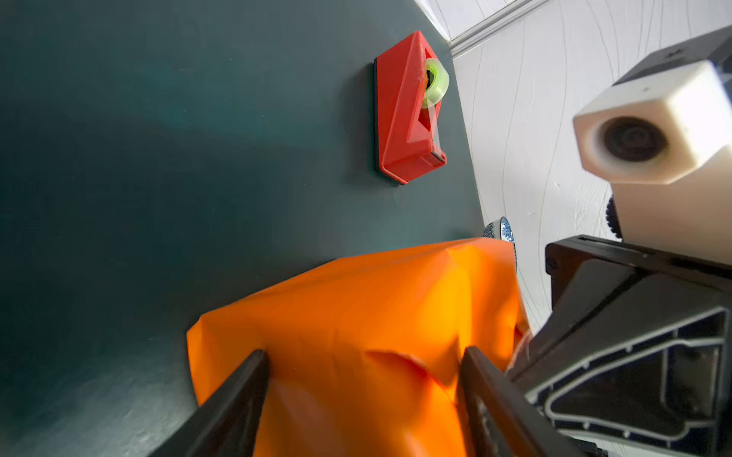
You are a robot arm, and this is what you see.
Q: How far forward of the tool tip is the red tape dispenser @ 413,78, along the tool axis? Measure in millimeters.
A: 265mm.
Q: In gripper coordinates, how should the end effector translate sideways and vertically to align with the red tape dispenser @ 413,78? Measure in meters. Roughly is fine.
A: 0.06m to the right and 0.09m up.
